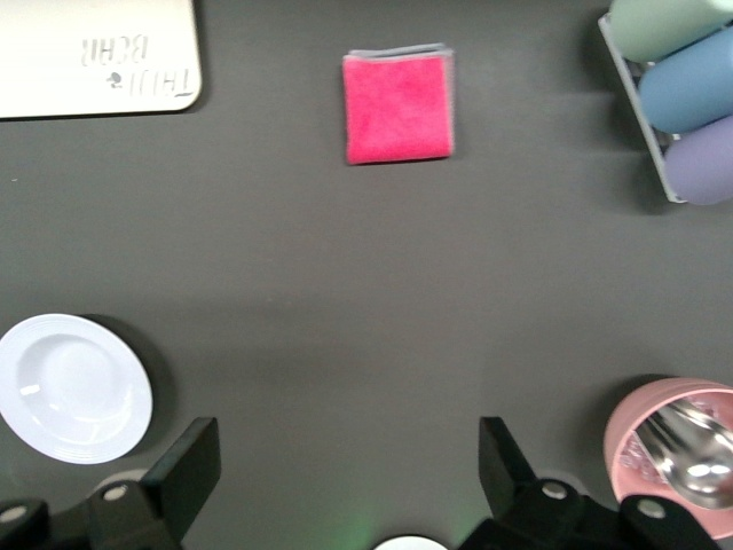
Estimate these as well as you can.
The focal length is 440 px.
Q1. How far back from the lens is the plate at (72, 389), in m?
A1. 0.613 metres.

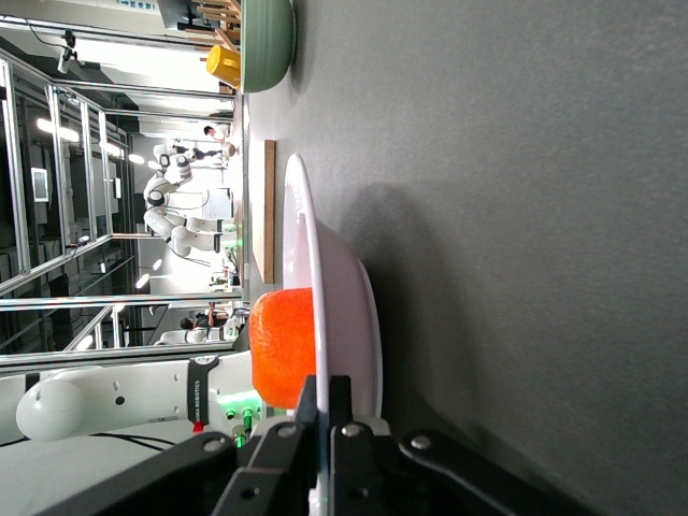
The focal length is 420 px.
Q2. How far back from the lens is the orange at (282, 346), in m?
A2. 0.201 metres.

